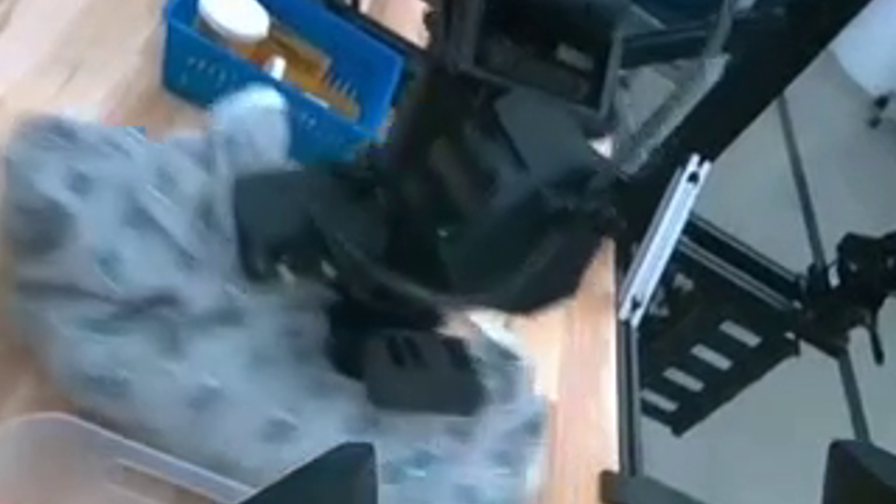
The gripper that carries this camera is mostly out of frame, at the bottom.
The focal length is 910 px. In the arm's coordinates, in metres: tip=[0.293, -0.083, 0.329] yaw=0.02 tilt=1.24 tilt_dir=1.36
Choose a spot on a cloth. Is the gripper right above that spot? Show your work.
Cloth: pixel (163, 303)
Where the gripper would land: below the image
Error right in the image ≈ -0.048 m
Error up in the image ≈ 0.242 m
Image right, in the arm's axes = (cos(yaw), sin(yaw)) = (cos(0.02), sin(0.02)) = (1.000, 0.020)
Image up, in the arm's axes = (-sin(yaw), cos(yaw)) = (-0.020, 1.000)
Move = error right × image right + error up × image up = -0.048 × (1.000, 0.020) + 0.242 × (-0.020, 1.000) = (-0.053, 0.241) m
New position = tip + move = (0.293, -0.083) + (-0.053, 0.241) = (0.240, 0.158) m
Length of the move = √((-0.053)² + 0.241²) = 0.247 m
Lined up (within 0.02 m)? 0.247 ≥ 0.02, so no
